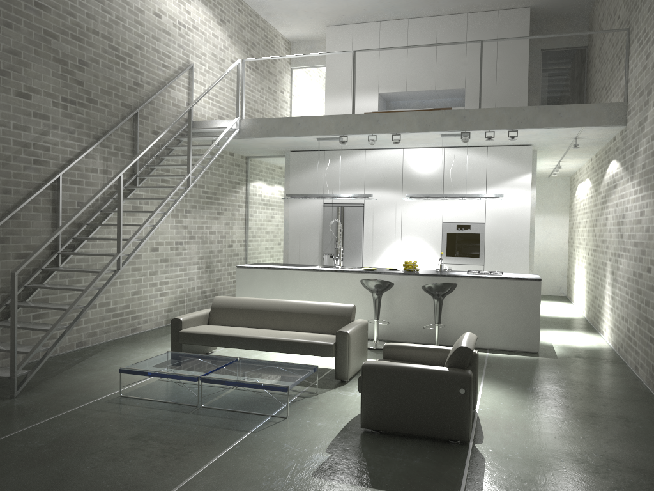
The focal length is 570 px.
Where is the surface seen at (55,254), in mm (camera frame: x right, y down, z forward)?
(-3165, 100, 6595)

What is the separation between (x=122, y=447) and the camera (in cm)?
400

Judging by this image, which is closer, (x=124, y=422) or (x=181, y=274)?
(x=124, y=422)

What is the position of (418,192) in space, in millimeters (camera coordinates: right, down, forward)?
(1572, -904, 9715)

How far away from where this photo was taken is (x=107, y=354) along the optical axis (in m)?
6.85

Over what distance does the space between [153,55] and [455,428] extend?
689 centimetres

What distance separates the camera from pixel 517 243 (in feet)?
30.3

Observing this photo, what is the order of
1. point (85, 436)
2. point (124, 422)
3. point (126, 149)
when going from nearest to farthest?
point (85, 436) → point (124, 422) → point (126, 149)

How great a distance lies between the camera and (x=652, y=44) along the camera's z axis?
613 centimetres

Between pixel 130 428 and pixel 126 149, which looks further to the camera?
pixel 126 149

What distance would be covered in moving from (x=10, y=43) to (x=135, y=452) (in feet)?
15.1

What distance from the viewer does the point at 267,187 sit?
11.3m

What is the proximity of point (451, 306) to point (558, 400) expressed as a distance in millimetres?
2512

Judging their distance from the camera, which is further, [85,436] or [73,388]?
[73,388]

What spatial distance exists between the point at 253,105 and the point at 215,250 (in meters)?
3.30

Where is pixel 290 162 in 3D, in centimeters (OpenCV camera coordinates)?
(-66, -152, 1042)

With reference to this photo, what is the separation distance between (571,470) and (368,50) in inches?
256

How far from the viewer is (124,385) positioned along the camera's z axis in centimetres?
555

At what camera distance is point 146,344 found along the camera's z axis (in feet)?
24.6

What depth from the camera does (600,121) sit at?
7470mm

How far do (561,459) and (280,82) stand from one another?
1077 centimetres

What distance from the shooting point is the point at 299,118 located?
876 centimetres

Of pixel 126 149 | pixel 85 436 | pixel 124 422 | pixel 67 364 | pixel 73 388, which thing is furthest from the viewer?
pixel 126 149
